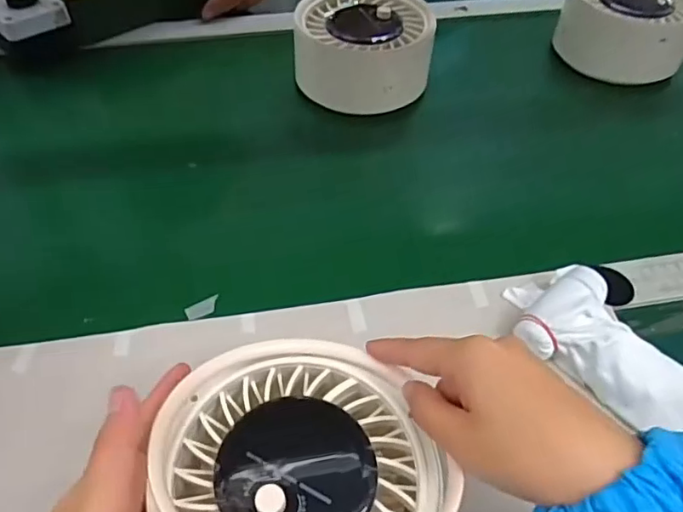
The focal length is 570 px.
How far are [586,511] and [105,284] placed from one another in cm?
88.8

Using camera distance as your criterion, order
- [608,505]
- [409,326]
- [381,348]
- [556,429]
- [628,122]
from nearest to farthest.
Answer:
[608,505] < [556,429] < [381,348] < [409,326] < [628,122]

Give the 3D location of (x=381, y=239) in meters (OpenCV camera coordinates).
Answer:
(0.072, -0.030, 1.044)

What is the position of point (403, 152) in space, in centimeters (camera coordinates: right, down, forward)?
(10.5, -17.5, 97.9)

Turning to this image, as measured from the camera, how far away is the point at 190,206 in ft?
3.291

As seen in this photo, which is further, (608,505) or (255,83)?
(255,83)

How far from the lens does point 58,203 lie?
87.9 cm

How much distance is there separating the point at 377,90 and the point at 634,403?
1.194 feet

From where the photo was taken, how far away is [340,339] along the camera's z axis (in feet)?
1.323

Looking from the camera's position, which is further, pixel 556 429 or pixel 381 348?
pixel 381 348

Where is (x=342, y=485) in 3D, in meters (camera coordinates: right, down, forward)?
(0.000, 0.109, 0.271)

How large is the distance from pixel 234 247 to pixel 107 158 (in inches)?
10.29

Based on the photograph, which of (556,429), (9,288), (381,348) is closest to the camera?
(556,429)

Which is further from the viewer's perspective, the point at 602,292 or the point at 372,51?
the point at 372,51

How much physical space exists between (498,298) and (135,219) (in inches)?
28.06

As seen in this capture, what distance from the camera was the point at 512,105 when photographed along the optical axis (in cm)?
84.5

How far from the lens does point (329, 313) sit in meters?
0.422

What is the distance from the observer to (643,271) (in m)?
0.458

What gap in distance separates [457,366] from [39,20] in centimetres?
57.6

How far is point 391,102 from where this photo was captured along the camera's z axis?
59.4cm

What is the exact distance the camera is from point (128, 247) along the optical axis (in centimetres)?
96.6

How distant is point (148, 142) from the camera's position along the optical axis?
943 mm

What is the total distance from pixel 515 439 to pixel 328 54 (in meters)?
0.434
